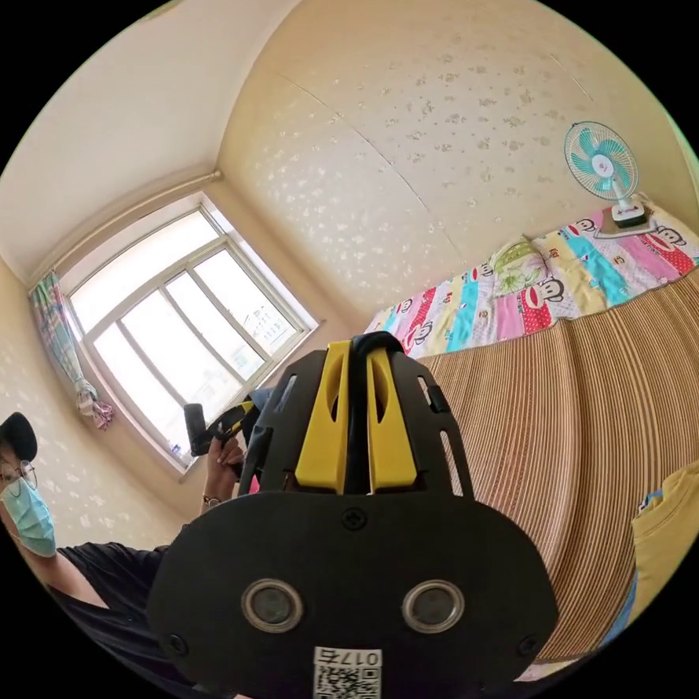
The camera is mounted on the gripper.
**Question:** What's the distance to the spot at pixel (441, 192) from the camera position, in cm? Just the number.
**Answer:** 97.1

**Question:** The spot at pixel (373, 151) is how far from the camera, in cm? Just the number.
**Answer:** 98.7

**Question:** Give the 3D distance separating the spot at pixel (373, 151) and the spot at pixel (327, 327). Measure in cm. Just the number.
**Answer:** 148.6

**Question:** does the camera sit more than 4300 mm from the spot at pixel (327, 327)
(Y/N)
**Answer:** N.

